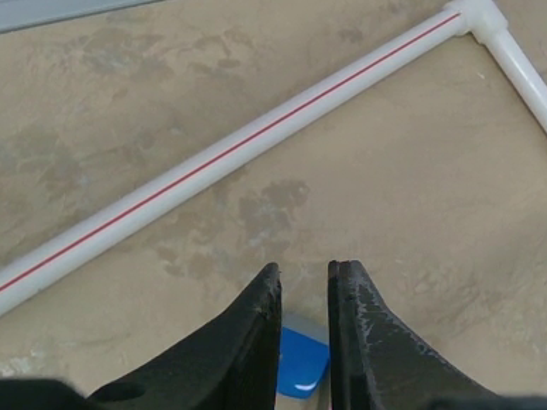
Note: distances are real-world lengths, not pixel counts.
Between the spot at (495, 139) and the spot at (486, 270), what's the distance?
~12.6 cm

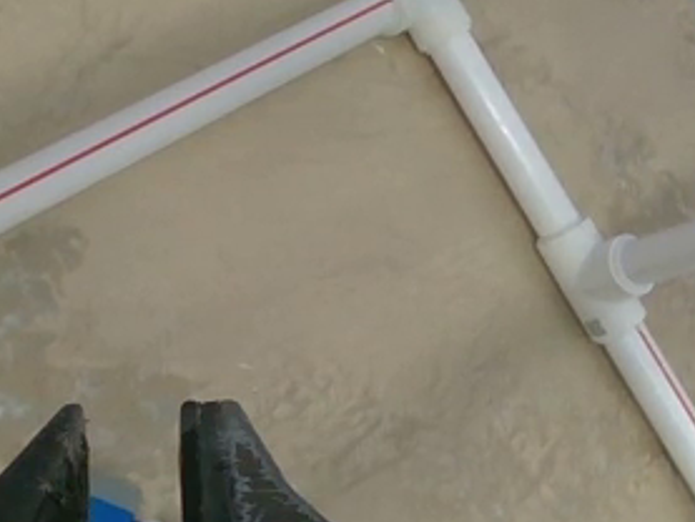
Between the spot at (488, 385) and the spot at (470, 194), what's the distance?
~10.8 cm

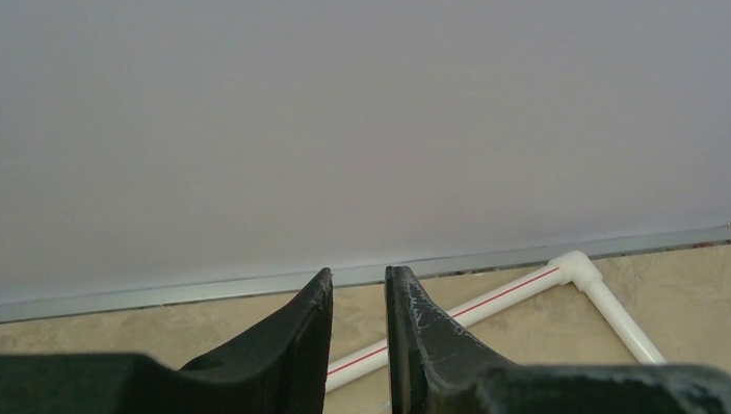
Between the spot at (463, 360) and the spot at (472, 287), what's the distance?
~49.4 cm

